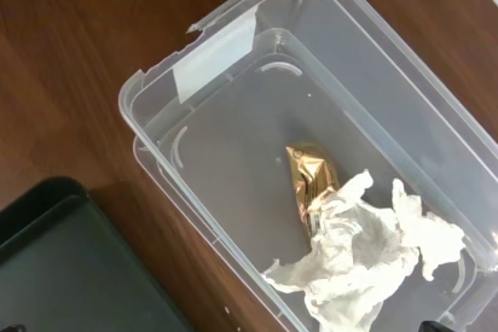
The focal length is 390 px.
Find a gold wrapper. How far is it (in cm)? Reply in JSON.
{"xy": [313, 170], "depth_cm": 33.5}
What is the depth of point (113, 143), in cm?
35.8
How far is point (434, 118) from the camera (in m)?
0.30
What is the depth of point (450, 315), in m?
0.35
